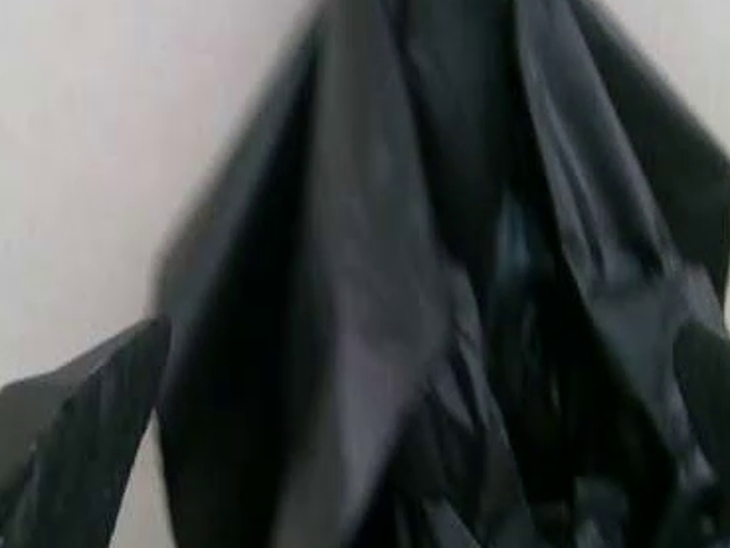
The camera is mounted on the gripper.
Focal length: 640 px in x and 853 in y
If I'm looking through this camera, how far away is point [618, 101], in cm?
Roughly 28.0 centimeters.
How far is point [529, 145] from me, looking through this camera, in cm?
It's 25.0 centimeters away.
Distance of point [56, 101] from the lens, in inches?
10.1 inches from the camera.
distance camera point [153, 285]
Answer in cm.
Somewhere near 25.9 centimeters.
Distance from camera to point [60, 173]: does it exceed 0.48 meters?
No
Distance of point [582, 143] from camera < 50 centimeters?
Yes
